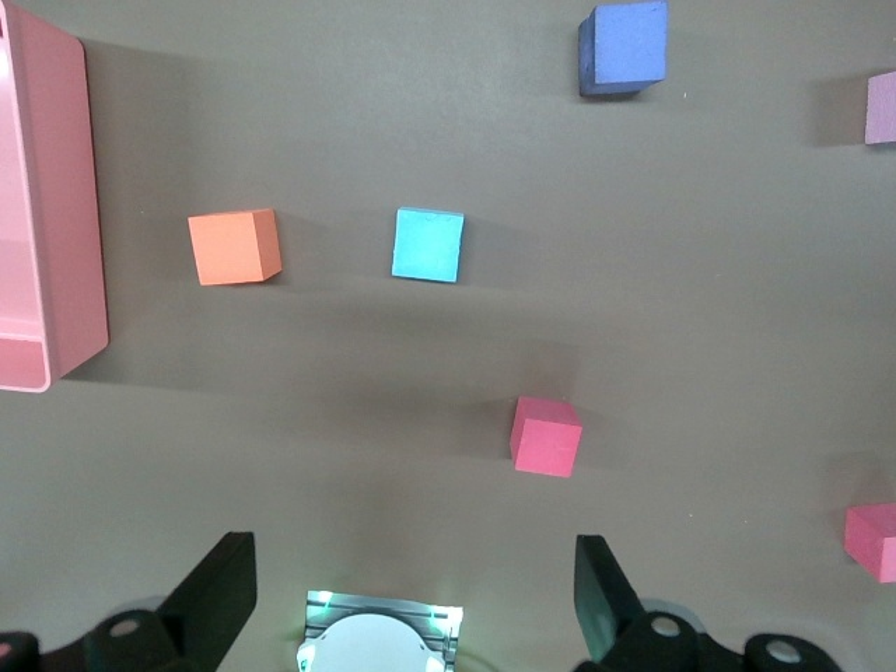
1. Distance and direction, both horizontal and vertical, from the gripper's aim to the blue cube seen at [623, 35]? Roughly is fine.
0.15 meters right / 0.29 meters up
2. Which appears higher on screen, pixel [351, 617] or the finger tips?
the finger tips
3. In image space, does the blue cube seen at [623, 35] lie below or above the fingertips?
above
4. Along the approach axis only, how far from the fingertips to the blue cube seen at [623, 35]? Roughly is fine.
0.30 meters
